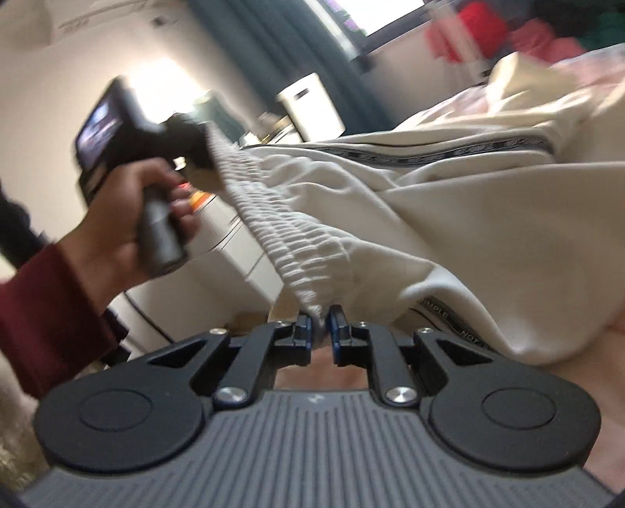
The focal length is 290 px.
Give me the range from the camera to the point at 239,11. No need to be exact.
Approx. 58 inches
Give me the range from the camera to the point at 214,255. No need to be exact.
Approx. 46 inches
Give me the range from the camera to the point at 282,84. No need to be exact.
Approx. 71 inches
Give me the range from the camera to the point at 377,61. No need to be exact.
Approx. 60 inches
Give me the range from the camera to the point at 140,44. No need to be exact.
Approx. 51 inches
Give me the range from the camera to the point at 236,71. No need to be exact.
Approx. 72 inches
